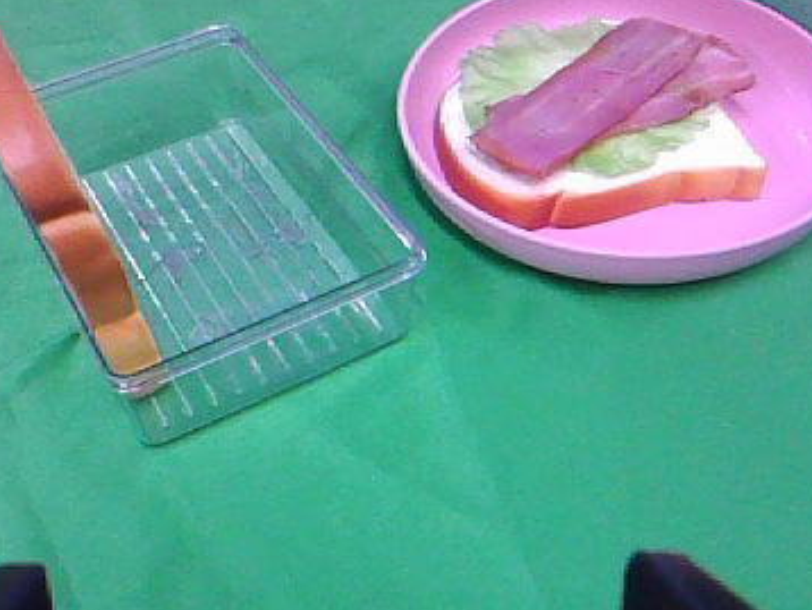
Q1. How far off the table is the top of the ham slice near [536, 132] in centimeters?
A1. 4.1 cm

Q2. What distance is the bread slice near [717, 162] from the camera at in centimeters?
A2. 50.1 cm

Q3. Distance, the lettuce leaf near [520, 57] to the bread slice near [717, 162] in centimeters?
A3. 11.2 cm

